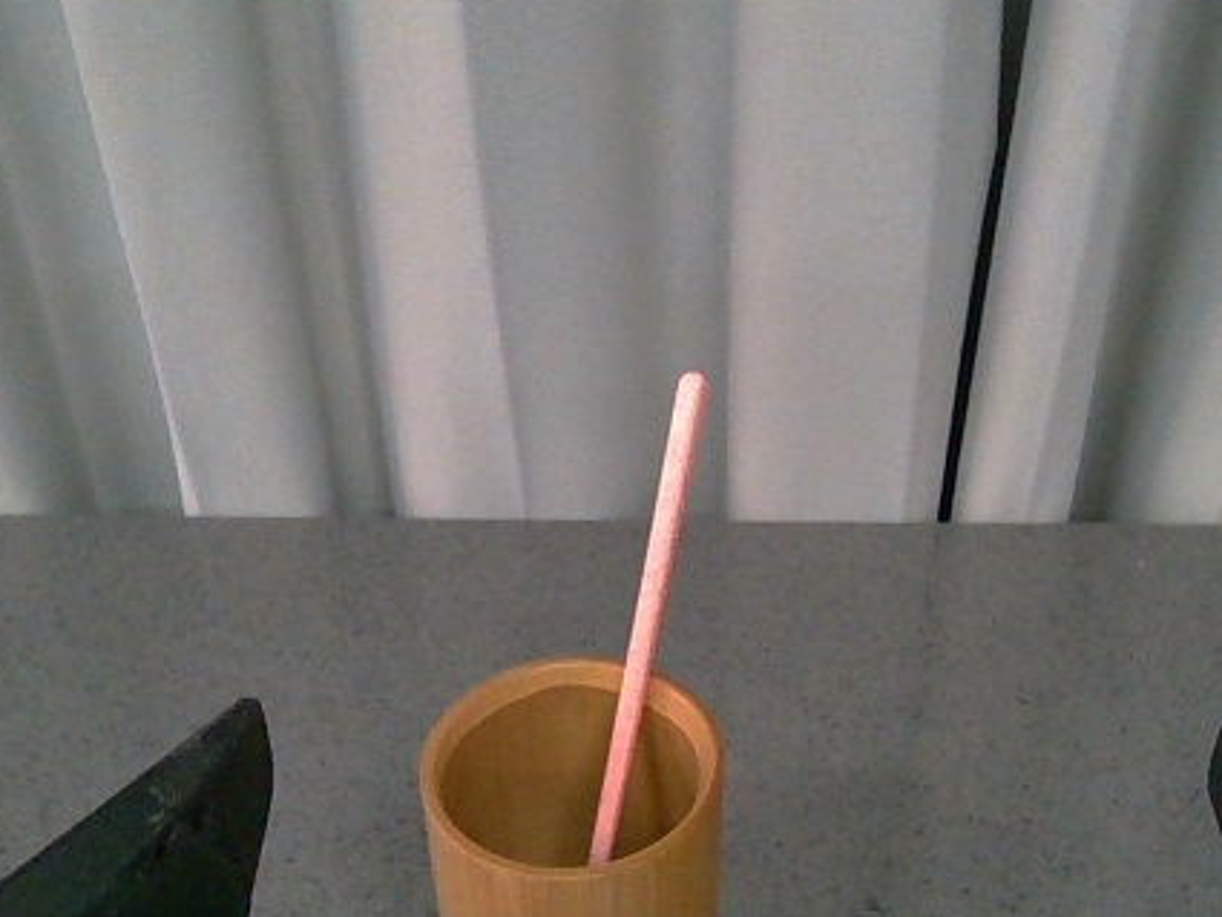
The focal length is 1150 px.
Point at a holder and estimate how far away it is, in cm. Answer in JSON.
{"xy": [570, 904], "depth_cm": 27.8}
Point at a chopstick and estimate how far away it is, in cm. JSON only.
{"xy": [651, 607], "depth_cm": 32.4}
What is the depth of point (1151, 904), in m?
0.416
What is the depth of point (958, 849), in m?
0.440
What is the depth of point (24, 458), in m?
0.672
